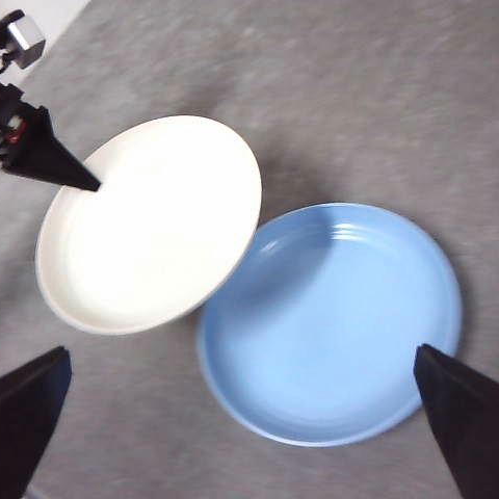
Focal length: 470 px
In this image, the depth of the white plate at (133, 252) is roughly 39.1 centimeters.
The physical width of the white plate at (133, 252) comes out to 19.6 centimeters.
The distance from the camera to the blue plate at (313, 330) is 37.5 centimeters.
